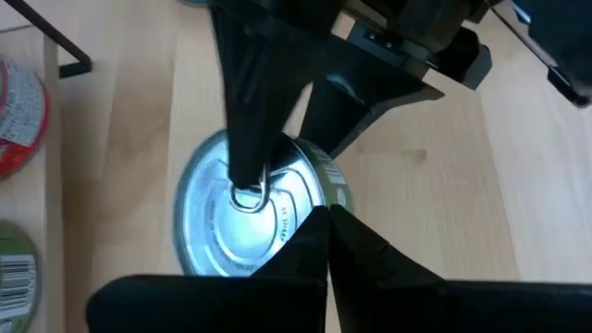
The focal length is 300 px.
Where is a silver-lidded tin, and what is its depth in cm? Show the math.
Location: (228, 237)
Edges: (175, 240), (319, 150)
Apparent size = √((319 - 175)² + (240 - 150)²) = 170 px
Real size ≈ 7.1 cm
Distance = focal length · real size / apparent size = 300 · 7.1 / 170 = 12.5 cm
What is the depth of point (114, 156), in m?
0.220
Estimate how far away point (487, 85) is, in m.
0.226
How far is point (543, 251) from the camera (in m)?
0.193
